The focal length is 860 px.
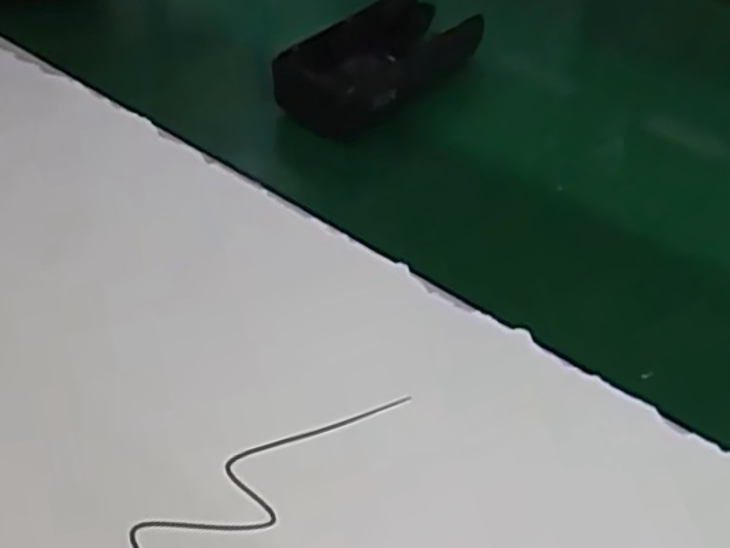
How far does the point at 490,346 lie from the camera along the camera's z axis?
0.881 feet

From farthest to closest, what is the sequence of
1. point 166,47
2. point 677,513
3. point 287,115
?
point 166,47, point 287,115, point 677,513

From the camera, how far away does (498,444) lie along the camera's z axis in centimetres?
25.2

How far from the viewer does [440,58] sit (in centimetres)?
41.0

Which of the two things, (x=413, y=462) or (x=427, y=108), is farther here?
(x=427, y=108)

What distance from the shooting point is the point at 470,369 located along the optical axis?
0.866ft

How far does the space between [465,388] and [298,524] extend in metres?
0.065

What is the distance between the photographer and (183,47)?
1.012m

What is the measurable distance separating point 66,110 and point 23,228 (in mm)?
52

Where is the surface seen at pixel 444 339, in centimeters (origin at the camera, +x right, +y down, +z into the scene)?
(2.5, 2.1, 27.0)

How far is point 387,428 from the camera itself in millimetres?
254

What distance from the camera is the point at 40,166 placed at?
34.4cm

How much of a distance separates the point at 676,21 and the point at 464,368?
0.292m

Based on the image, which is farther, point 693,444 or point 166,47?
point 166,47

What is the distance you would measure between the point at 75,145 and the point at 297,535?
19.3 cm

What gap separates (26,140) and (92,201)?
1.45 inches

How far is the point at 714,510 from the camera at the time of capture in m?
0.234

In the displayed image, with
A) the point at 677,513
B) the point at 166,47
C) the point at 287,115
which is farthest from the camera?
the point at 166,47

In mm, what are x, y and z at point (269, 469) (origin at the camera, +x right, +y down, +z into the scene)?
(-27, 56, 245)

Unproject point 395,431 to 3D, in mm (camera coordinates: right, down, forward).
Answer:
(9, 47, 254)

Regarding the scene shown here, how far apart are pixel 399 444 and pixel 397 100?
187mm

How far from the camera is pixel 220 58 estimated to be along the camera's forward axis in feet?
3.398

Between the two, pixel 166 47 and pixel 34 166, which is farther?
pixel 166 47
